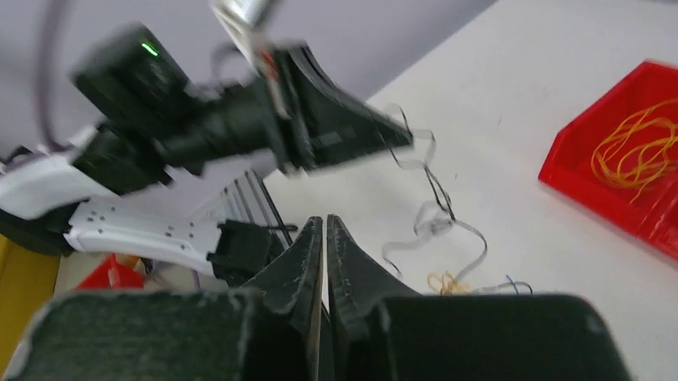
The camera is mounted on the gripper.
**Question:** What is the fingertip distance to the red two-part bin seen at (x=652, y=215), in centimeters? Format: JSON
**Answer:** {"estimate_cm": 38.9}

